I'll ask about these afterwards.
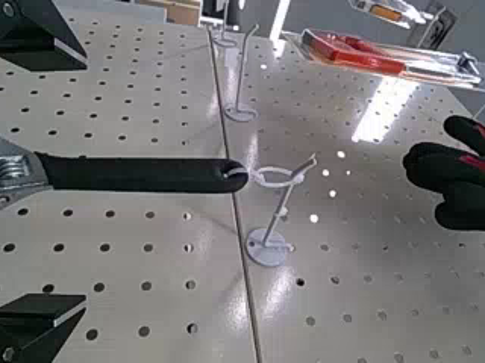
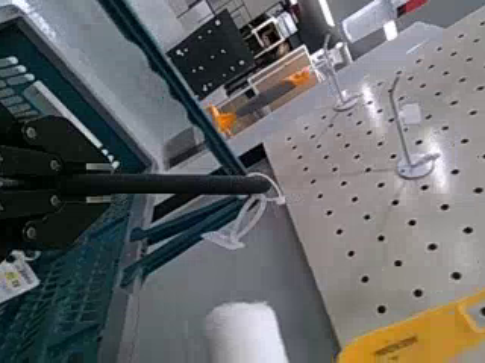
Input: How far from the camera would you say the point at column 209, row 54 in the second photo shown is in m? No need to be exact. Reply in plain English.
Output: By my estimate, the point at column 209, row 54 in the second photo shown is 4.39 m from the camera.
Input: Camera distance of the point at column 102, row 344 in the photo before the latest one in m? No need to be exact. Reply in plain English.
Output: The camera sees the point at column 102, row 344 in the photo before the latest one at a depth of 0.19 m.
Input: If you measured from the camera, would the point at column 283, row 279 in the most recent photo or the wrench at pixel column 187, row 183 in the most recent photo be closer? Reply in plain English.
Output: The nearer to the camera, of the point at column 283, row 279 in the most recent photo and the wrench at pixel column 187, row 183 in the most recent photo, is the wrench at pixel column 187, row 183 in the most recent photo.
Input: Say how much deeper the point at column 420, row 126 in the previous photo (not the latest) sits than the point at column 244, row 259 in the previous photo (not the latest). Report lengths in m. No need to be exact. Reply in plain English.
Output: The point at column 420, row 126 in the previous photo (not the latest) is more remote from the camera than the point at column 244, row 259 in the previous photo (not the latest) by 0.20 m.
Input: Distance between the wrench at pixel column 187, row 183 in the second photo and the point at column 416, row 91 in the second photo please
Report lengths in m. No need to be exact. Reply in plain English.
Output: From the wrench at pixel column 187, row 183 in the second photo to the point at column 416, row 91 in the second photo it is 0.36 m.
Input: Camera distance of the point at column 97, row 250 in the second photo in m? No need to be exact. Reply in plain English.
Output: The point at column 97, row 250 in the second photo is at a depth of 0.31 m.
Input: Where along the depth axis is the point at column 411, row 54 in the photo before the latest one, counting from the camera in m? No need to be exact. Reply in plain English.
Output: The range from the camera to the point at column 411, row 54 in the photo before the latest one is 0.37 m.
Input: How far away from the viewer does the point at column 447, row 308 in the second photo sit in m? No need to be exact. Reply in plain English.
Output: In camera coordinates, the point at column 447, row 308 in the second photo has a depth of 0.15 m.
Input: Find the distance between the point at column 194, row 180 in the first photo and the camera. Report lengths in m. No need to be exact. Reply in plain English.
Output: The estimated depth of the point at column 194, row 180 in the first photo from the camera is 0.17 m.
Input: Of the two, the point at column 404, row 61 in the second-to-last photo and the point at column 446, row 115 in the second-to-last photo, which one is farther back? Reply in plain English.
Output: Comparing the point at column 446, row 115 in the second-to-last photo and the point at column 404, row 61 in the second-to-last photo, the more distant object is the point at column 446, row 115 in the second-to-last photo.
